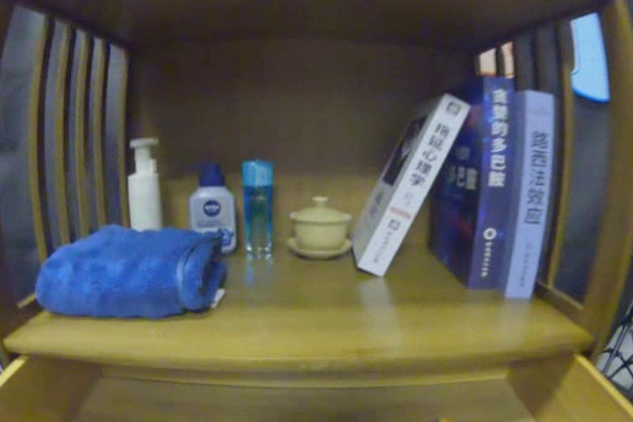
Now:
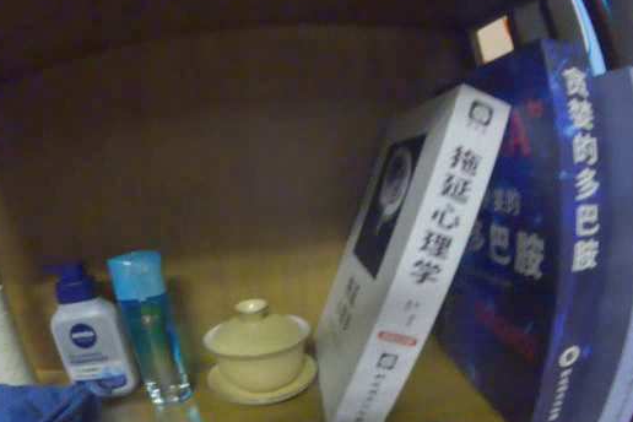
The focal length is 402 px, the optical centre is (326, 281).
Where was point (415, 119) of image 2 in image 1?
[426, 108]
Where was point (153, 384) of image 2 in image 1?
[249, 246]
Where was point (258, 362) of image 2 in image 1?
[321, 227]
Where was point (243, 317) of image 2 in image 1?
[314, 205]
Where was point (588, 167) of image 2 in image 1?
[500, 137]
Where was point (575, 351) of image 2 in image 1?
[493, 231]
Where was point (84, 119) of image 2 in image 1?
[222, 81]
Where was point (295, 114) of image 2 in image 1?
[357, 96]
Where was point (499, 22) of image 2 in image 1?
[491, 51]
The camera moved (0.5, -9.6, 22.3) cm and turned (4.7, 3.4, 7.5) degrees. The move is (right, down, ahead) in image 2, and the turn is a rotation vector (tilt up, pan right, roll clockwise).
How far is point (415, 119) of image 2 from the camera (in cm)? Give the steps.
In image 1: (426, 108)
Lens distortion: too large to triangulate
Depth by eye ~ 26.2 cm
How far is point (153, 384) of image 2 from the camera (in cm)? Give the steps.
In image 1: (249, 246)
Lens distortion: too large to triangulate
Depth by eye ~ 29.2 cm
